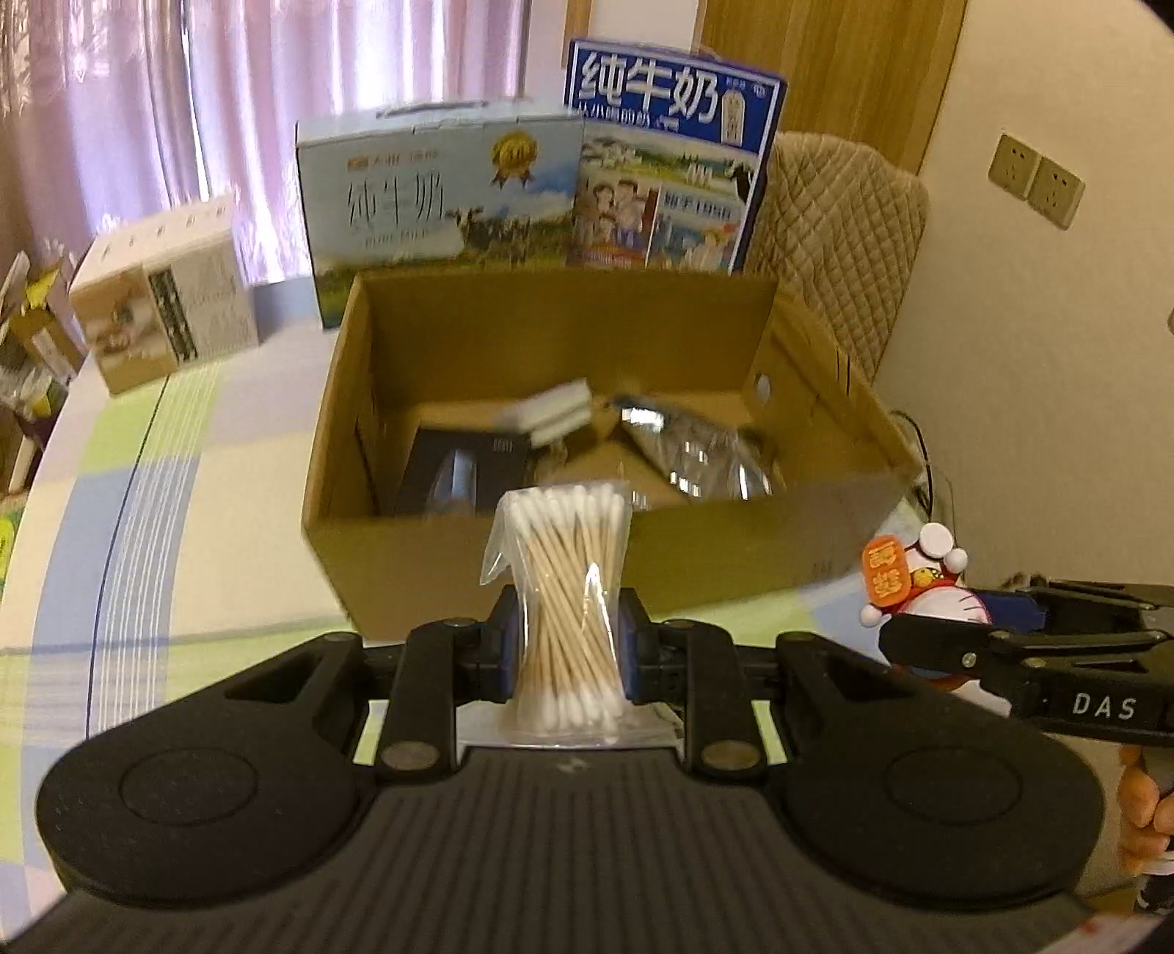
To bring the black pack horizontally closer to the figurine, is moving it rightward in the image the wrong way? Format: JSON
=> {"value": "no"}
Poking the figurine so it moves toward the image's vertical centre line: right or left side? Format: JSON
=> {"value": "right"}
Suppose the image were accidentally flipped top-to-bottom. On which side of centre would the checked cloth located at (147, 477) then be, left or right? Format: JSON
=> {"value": "left"}
